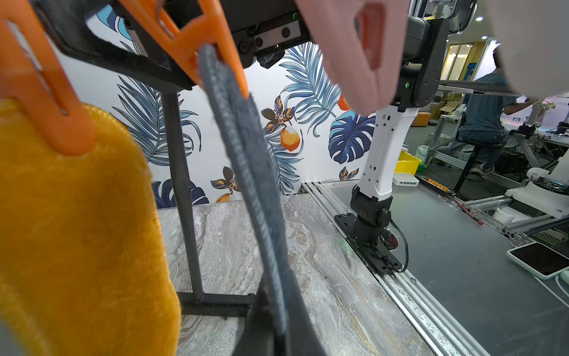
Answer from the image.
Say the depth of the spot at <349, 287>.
roughly 42.9 cm
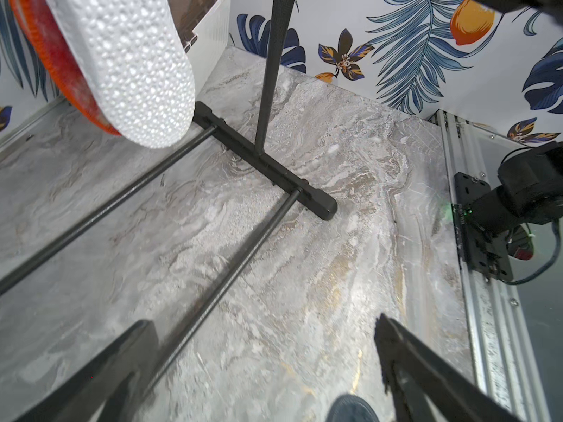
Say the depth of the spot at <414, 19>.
roughly 49.9 cm
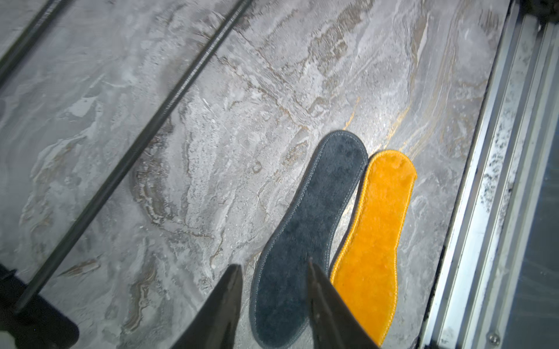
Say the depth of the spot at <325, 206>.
roughly 24.0 cm
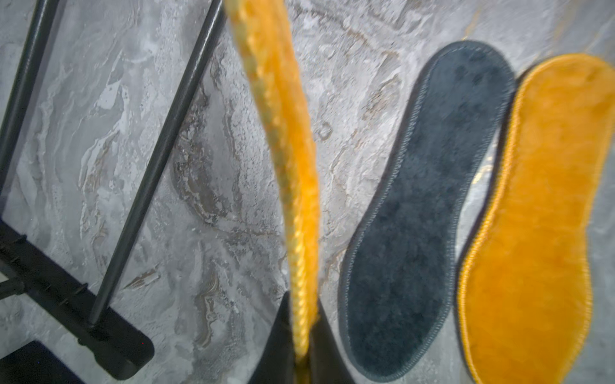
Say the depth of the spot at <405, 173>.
roughly 17.0 cm
